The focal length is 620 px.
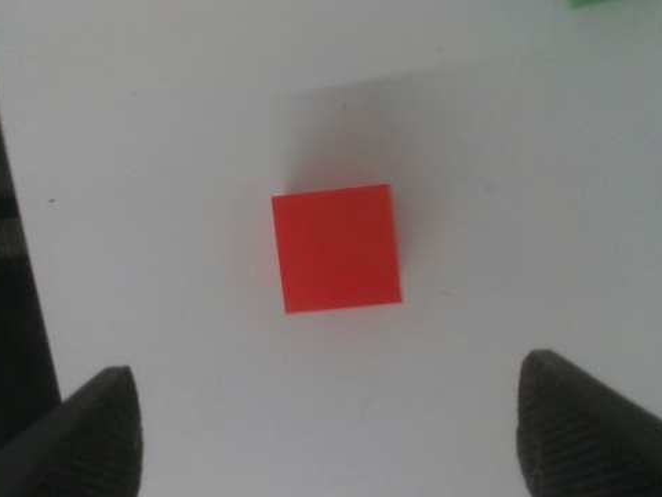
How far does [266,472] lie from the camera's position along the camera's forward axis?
1.023 feet

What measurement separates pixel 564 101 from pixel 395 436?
180 mm

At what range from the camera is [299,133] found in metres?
0.304

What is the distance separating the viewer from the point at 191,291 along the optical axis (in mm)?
310

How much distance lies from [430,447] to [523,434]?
199 mm

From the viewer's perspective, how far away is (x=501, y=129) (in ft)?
0.986

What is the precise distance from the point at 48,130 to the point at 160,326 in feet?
0.370

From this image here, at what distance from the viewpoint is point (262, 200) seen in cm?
30.6

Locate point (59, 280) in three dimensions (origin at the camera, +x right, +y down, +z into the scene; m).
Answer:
(-0.136, 0.016, 0.312)

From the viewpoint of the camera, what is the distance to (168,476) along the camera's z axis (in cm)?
31.3

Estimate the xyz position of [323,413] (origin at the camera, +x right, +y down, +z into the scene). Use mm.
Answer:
(-4, 82, 309)

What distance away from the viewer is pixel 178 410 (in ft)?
1.023

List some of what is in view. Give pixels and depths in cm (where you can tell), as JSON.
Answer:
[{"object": "green cube", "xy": [582, 2]}, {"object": "red cube", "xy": [338, 249], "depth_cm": 25.3}]

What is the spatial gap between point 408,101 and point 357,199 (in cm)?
7.6

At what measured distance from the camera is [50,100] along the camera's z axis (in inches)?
12.19
